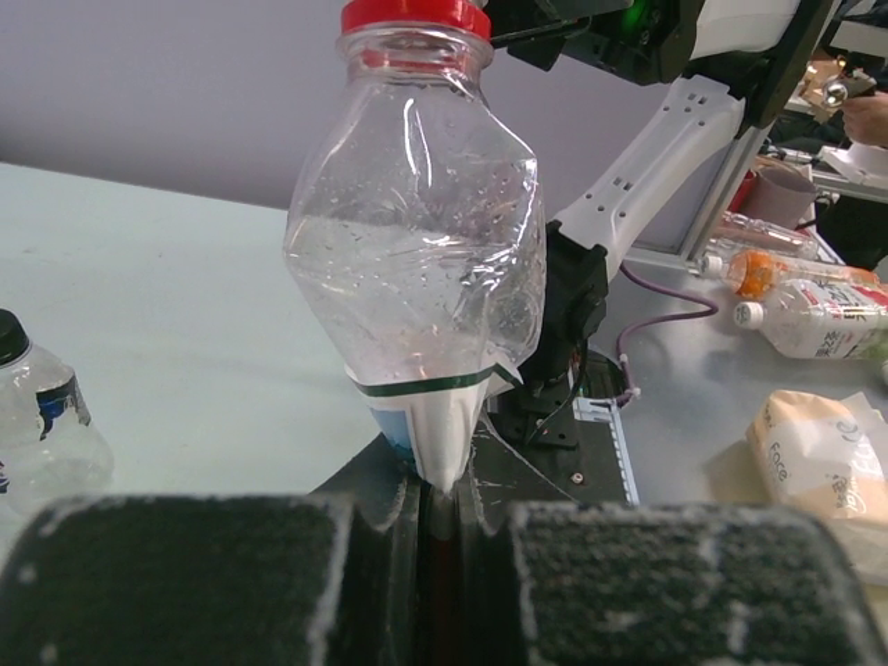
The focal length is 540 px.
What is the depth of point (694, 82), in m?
0.459
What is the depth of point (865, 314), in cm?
59.6
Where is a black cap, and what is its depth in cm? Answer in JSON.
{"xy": [14, 339], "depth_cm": 28.6}
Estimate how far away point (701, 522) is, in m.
0.034
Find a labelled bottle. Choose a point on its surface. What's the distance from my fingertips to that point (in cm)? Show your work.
Where the fingertips would meet: at (441, 401), depth ~ 14.9 cm
Labelled bottle: at (812, 319), depth ~ 59.0 cm
Ahead = object depth - fingertip depth = 59.0 - 14.9 = 44.1 cm
Right of the fingertips ~ 40.2 cm
Down from the fingertips ~ -3.7 cm
Distance = sqrt(ahead**2 + right**2 + down**2) = sqrt(44.1**2 + 40.2**2 + (-3.7)**2) = 59.8 cm
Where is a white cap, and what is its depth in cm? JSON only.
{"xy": [747, 312], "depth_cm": 62.1}
